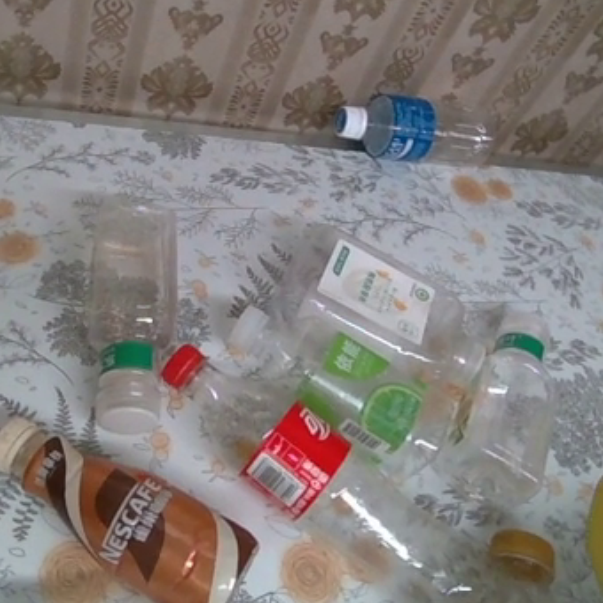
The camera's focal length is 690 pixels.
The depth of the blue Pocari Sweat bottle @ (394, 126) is 66.1 cm.
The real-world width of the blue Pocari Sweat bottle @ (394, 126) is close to 6.0 cm.
